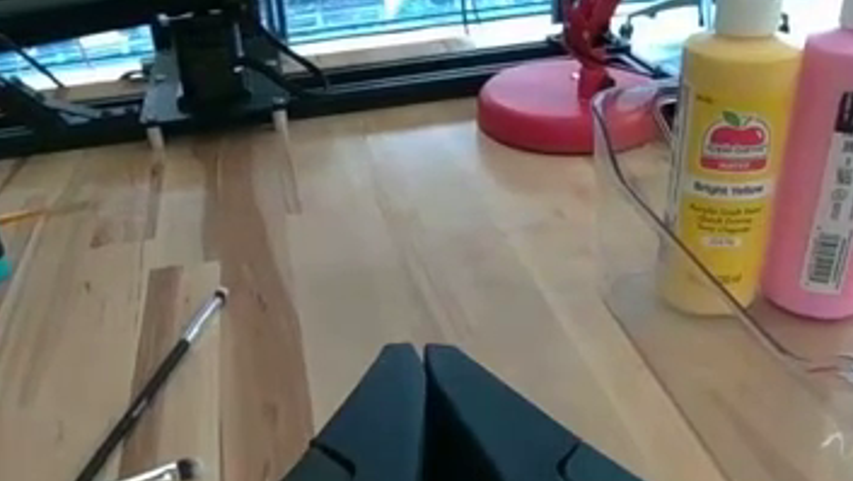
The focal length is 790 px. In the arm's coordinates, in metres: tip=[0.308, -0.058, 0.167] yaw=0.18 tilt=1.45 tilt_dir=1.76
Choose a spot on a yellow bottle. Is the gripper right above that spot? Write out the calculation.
Yellow bottle: pixel (740, 56)
Going straight down, the gripper lands: below the image
Gap right in the image ≈ 0.152 m
Gap up in the image ≈ 0.248 m
Image right, in the arm's axes = (cos(yaw), sin(yaw)) = (cos(0.18), sin(0.18)) = (0.984, 0.179)
Image up, in the arm's axes = (-sin(yaw), cos(yaw)) = (-0.179, 0.984)
Move = gap right × image right + gap up × image up = 0.152 × (0.984, 0.179) + 0.248 × (-0.179, 0.984) = (0.105, 0.271) m
Goal = tip + move = (0.308, -0.058) + (0.105, 0.271) = (0.413, 0.213) m
Length of the move = √(0.105² + 0.271²) = 0.291 m
Lined up (within 0.02 m)? 0.291 ≥ 0.02, so no
